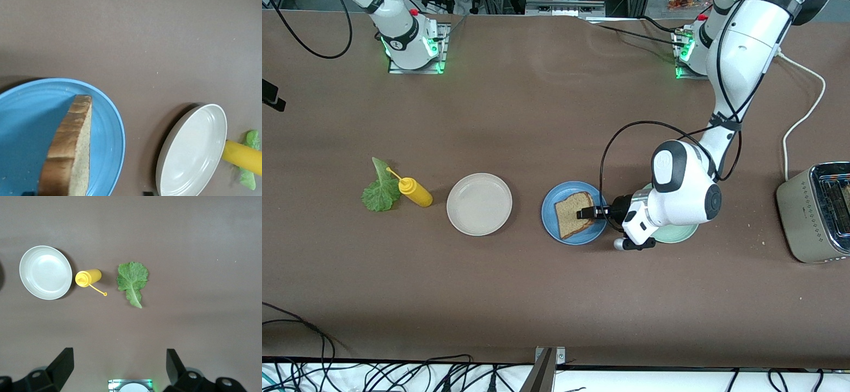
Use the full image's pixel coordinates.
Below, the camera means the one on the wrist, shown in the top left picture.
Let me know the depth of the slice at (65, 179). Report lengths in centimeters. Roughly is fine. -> 14
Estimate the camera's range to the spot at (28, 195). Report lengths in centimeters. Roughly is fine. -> 14
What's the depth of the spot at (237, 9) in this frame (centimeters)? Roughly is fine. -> 48
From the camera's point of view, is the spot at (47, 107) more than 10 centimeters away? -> Yes
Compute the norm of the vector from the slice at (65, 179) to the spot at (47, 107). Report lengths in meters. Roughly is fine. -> 0.12
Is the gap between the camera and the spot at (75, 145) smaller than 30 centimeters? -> Yes
